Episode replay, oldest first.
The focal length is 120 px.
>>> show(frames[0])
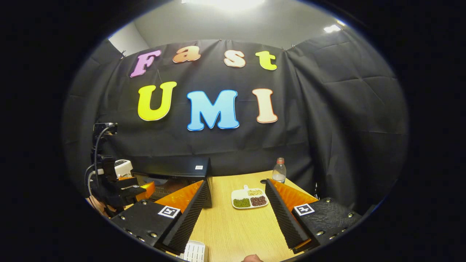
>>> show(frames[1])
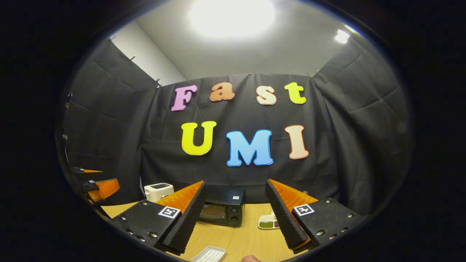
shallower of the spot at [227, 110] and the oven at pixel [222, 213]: The oven at pixel [222, 213]
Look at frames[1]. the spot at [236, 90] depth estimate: 97.8 centimeters
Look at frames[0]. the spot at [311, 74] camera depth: 68.1 centimeters
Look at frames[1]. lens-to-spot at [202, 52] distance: 158.1 centimeters
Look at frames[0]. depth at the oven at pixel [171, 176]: 32.7 centimeters
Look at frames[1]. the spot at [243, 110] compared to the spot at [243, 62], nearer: The spot at [243, 110]
